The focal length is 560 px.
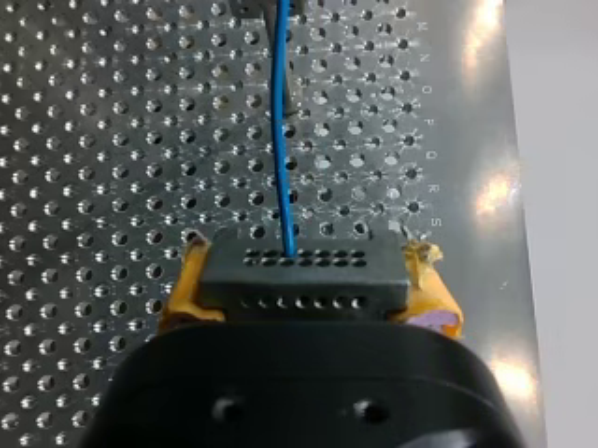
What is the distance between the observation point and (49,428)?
0.31m

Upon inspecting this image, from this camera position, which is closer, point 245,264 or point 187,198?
point 245,264

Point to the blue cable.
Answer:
(279,131)

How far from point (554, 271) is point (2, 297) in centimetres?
31.6

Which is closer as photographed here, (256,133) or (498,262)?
(498,262)

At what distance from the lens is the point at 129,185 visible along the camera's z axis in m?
0.33

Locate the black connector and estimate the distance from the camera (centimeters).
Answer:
(296, 271), 11.3 centimeters

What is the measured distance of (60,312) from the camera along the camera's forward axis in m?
0.32

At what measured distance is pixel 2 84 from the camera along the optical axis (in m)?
0.35

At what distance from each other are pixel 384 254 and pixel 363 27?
0.26 metres

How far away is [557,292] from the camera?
31.4 centimetres

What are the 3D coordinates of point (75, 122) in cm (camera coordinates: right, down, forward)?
(-13.5, -6.2, 34.1)

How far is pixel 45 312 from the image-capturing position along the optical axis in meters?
0.32

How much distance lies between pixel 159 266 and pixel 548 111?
9.69 inches

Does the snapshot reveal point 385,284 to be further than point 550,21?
No

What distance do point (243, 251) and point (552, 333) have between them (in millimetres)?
249

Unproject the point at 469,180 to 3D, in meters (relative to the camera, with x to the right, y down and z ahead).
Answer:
(0.099, -0.025, 0.325)

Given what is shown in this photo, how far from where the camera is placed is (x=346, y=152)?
0.33 meters

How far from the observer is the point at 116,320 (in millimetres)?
318
